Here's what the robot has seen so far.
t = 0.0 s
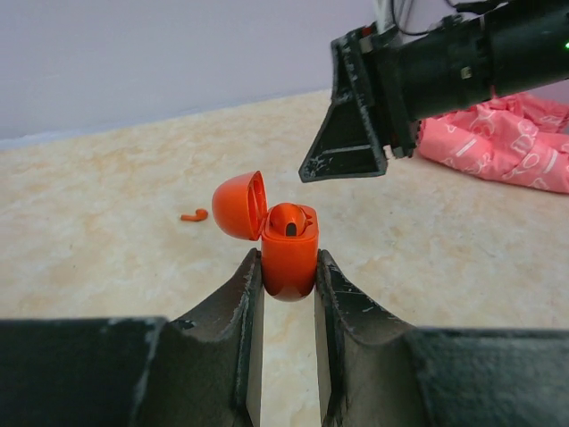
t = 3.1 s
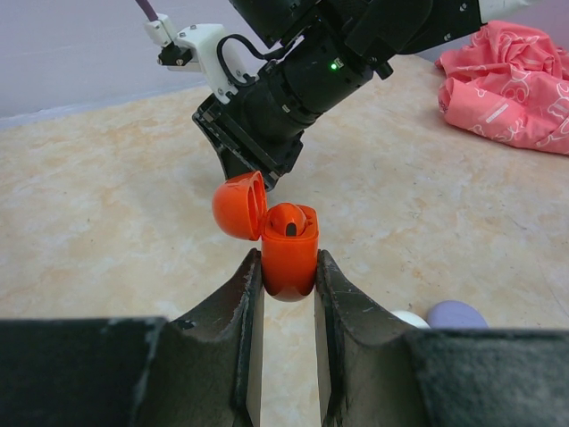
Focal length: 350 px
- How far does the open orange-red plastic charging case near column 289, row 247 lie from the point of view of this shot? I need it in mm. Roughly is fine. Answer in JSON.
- {"result_mm": 115}
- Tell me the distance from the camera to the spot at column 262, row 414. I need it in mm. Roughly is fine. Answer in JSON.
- {"result_mm": 246}
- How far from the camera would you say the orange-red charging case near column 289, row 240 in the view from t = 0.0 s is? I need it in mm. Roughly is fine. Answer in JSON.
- {"result_mm": 115}
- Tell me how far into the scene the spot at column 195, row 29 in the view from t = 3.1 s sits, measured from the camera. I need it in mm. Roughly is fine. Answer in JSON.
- {"result_mm": 305}
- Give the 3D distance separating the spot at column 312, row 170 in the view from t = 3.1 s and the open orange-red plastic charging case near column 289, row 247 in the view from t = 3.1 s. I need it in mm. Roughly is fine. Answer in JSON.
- {"result_mm": 353}
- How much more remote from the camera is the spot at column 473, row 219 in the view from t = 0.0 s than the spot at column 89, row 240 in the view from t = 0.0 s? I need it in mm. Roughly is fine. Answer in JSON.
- {"result_mm": 97}
